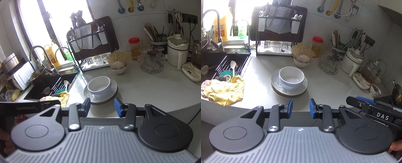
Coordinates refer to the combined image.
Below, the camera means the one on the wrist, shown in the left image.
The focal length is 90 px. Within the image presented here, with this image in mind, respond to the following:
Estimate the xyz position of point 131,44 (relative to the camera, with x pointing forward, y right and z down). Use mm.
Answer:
(670, 234, -254)

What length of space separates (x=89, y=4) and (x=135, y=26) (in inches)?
16.85

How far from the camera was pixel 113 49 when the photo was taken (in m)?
0.72

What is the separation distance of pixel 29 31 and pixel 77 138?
1587mm

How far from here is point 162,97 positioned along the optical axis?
381mm

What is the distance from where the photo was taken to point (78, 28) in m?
0.58

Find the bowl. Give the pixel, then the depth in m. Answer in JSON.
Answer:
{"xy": [99, 86], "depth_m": 0.509}

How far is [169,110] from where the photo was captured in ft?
1.02

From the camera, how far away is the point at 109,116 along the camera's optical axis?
39.7cm

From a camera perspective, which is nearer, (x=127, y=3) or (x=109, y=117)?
(x=109, y=117)

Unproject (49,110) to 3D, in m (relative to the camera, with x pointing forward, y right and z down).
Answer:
(0.076, -0.051, 0.033)

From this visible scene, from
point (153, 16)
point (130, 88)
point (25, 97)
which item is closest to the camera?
point (130, 88)

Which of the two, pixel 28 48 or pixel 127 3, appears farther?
pixel 28 48

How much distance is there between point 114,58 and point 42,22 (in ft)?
3.47

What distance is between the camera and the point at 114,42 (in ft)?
2.31

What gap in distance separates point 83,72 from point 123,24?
0.53 m

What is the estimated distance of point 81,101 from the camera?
1.746 feet

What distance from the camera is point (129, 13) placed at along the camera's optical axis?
23.12 inches
